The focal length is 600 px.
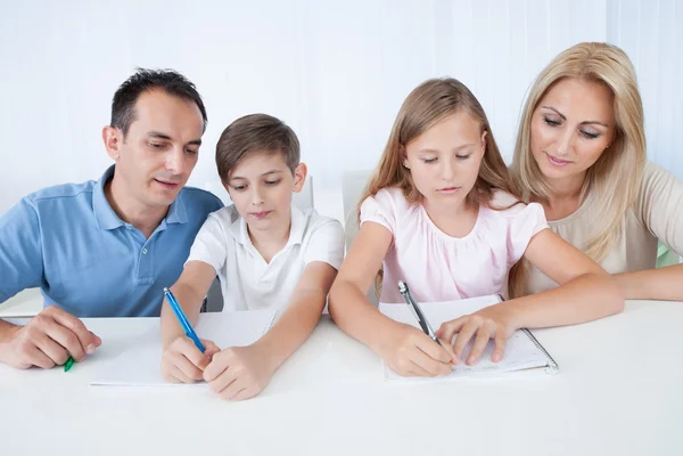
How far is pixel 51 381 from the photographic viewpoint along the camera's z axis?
899 mm

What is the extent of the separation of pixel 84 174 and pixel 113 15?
103cm

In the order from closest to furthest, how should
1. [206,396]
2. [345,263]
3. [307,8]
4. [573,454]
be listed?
[573,454], [206,396], [345,263], [307,8]

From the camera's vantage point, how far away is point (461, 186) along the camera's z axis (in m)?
1.27

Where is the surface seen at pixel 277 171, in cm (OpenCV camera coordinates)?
(-15, -13, 140)

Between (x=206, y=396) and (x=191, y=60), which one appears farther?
(x=191, y=60)

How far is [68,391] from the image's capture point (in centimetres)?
86

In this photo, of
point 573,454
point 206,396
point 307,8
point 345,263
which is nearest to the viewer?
point 573,454

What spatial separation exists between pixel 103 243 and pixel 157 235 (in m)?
0.13

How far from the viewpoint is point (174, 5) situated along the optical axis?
375 centimetres

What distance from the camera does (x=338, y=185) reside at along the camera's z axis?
13.0 ft

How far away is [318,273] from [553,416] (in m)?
0.67

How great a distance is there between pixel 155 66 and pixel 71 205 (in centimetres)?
259

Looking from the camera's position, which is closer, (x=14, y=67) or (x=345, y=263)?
(x=345, y=263)

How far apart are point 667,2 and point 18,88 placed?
4.19 meters

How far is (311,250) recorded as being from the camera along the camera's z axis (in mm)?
1397

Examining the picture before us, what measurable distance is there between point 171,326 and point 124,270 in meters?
0.50

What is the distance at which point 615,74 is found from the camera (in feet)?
4.47

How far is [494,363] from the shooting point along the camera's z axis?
89 cm

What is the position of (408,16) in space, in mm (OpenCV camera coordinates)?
(420, -1331, 3805)

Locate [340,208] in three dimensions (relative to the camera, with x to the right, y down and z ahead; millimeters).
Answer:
(-2, -68, 2055)

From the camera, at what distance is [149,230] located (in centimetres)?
150

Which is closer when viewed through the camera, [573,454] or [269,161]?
[573,454]
